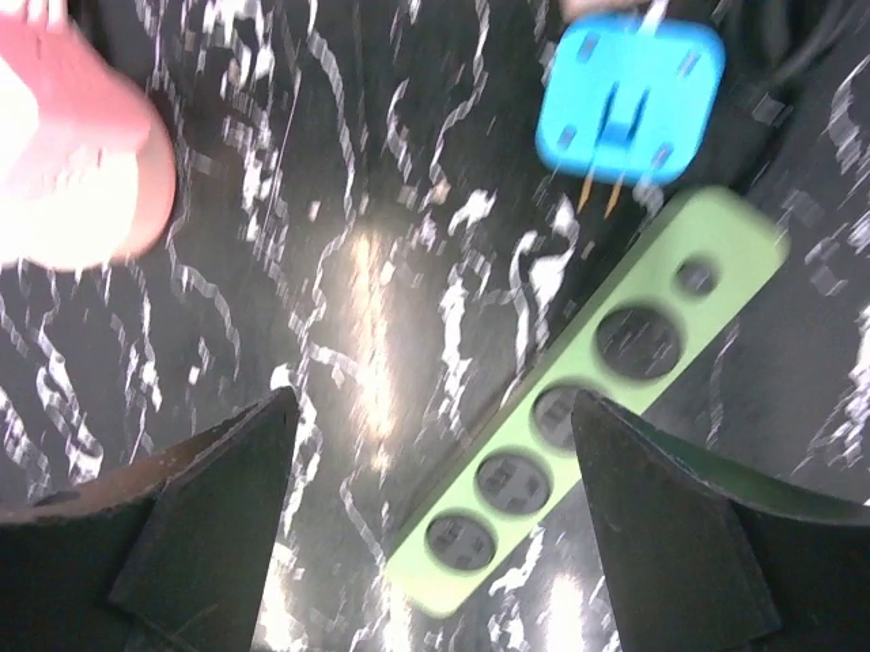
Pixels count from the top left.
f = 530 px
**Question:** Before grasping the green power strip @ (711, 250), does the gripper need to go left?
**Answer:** nope

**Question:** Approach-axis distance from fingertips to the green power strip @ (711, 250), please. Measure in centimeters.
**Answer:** It's 7.8 cm.

